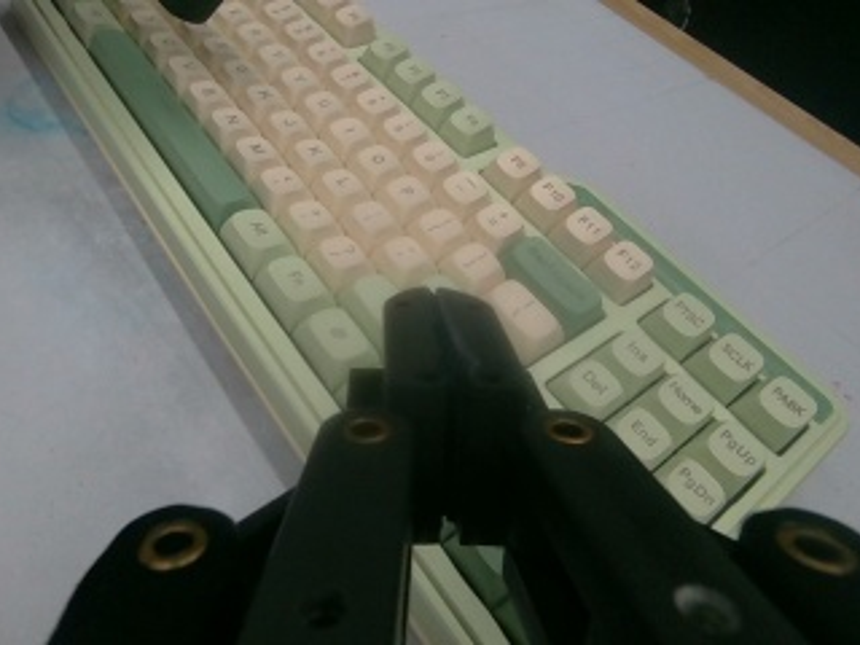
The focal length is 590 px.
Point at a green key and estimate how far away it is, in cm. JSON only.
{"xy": [536, 262], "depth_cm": 19.7}
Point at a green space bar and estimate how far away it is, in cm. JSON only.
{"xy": [213, 186], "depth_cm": 19.7}
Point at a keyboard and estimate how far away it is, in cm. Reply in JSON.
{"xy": [334, 186], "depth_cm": 20.6}
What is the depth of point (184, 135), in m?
0.210
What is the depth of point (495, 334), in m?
0.094
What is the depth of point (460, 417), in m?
0.080
